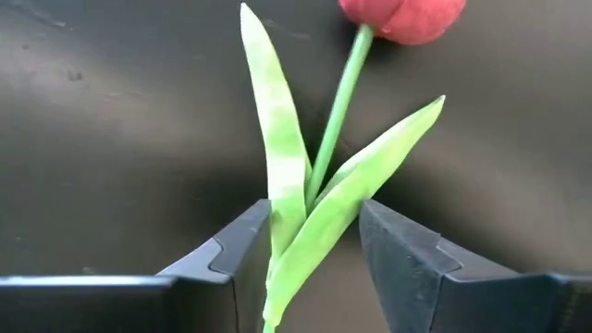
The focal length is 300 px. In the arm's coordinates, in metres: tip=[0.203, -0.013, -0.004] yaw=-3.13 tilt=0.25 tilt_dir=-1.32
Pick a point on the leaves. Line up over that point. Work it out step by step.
Leaves: at (277, 158)
Where the gripper would land: (323, 214)
Offset right in the image: about -0.016 m
Offset up in the image: about 0.021 m
Image right, in the arm's axes = (cos(yaw), sin(yaw)) = (cos(-3.13), sin(-3.13)) = (-1.000, -0.012)
Image up, in the arm's axes = (-sin(yaw), cos(yaw)) = (0.012, -1.000)
Move = offset right * image right + offset up * image up = -0.016 * (-1.000, -0.012) + 0.021 * (0.012, -1.000) = (0.016, -0.021) m
Goal = tip + move = (0.203, -0.013) + (0.016, -0.021) = (0.219, -0.034) m
Length of the move = sqrt(0.016^2 + (-0.021)^2) = 0.026 m
Already lined up (within 0.02 m)? 0.026 >= 0.02, so no
